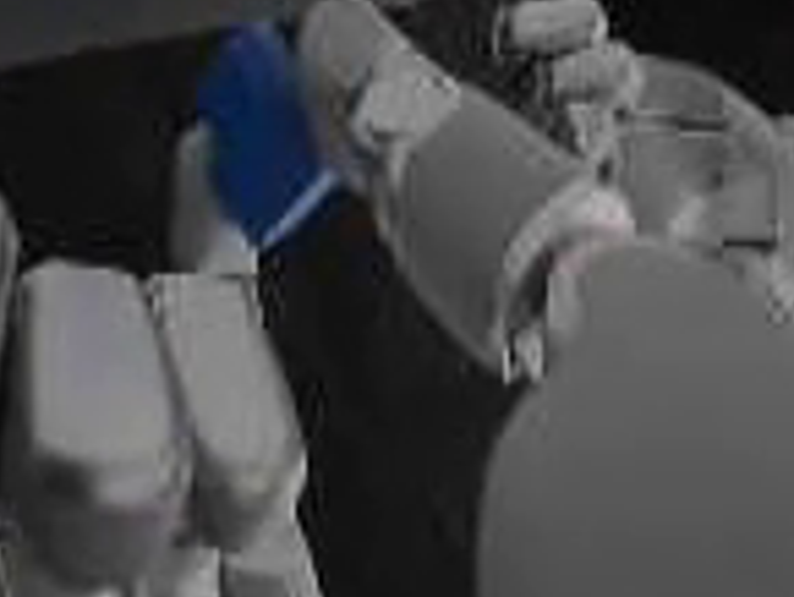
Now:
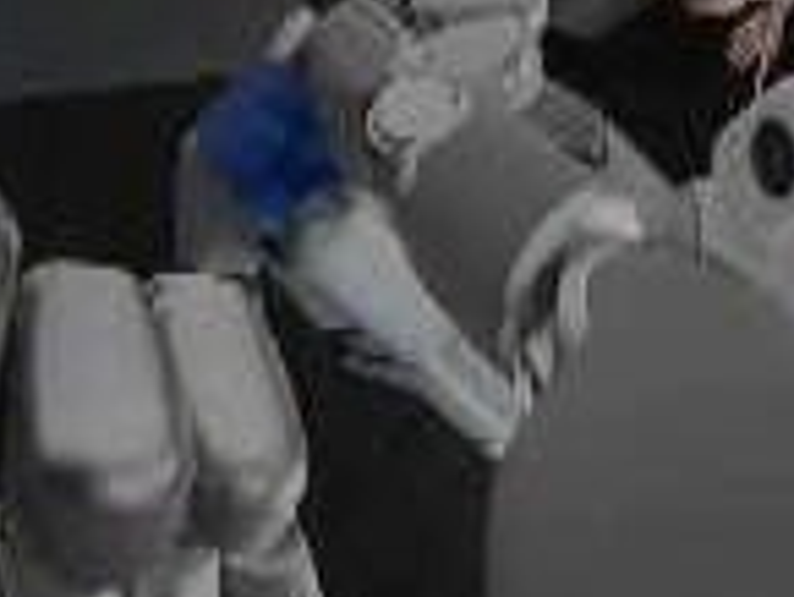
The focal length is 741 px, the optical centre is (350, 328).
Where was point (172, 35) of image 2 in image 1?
out of view
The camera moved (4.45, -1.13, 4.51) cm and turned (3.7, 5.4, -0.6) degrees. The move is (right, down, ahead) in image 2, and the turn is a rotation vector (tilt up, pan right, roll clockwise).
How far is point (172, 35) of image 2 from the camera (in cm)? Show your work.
In image 1: out of view, so can't triangulate
Depth by eye ≈ 51.4 cm
